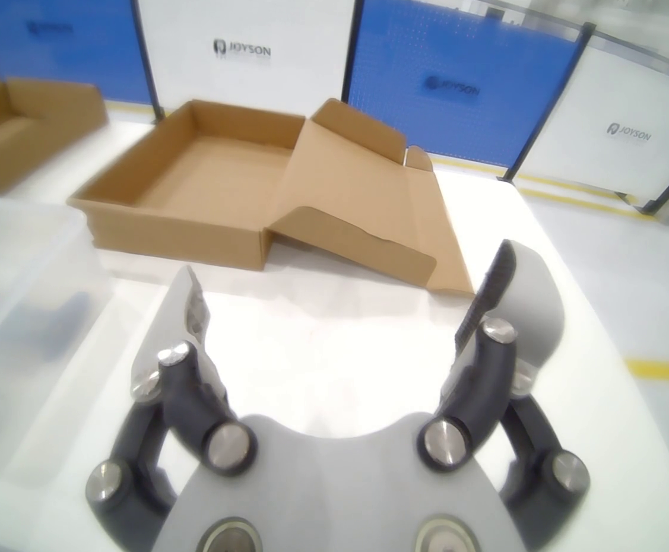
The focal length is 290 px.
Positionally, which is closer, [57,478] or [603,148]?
[57,478]

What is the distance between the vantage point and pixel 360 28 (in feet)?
5.619

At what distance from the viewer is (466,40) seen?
1700 mm

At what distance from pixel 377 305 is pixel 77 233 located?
0.291m

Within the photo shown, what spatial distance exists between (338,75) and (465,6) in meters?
0.925

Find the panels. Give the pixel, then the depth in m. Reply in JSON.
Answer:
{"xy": [437, 56], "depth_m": 1.785}

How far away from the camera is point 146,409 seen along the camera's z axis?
0.268 feet

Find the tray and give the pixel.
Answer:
[27, 259]

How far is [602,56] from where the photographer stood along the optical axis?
5.480 ft

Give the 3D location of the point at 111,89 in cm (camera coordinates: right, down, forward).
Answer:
(-182.6, -151.2, 216.7)

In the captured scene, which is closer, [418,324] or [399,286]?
[418,324]

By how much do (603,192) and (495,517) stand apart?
366.4cm

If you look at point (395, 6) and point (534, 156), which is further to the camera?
point (534, 156)

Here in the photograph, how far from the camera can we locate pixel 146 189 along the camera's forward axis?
41.0 centimetres

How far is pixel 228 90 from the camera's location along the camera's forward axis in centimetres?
209.8

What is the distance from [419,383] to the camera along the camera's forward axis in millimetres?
283

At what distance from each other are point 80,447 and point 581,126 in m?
3.127

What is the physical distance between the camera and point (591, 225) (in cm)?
214.2

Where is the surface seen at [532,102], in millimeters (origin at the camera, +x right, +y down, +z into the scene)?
(1490, -1299, 1954)
